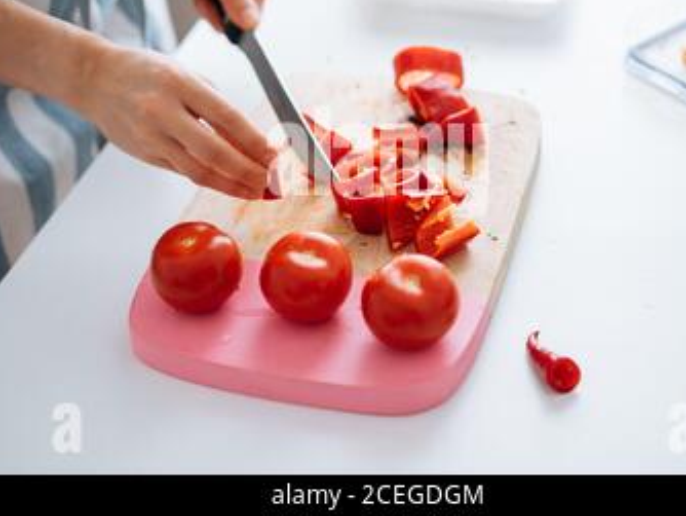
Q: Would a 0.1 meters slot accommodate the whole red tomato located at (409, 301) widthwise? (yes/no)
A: yes
